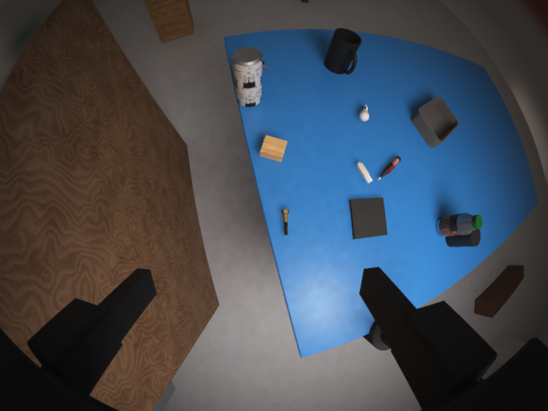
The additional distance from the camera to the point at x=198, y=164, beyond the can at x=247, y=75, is 719 millimetres.
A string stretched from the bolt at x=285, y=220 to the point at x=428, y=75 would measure 704 millimetres.
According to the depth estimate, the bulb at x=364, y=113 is 418 millimetres from the camera.
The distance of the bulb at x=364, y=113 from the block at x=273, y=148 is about 228 millimetres.
